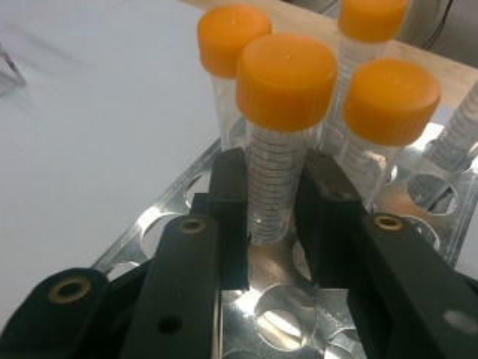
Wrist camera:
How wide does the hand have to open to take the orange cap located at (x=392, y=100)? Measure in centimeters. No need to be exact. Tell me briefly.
About 2 cm, judging by the image.

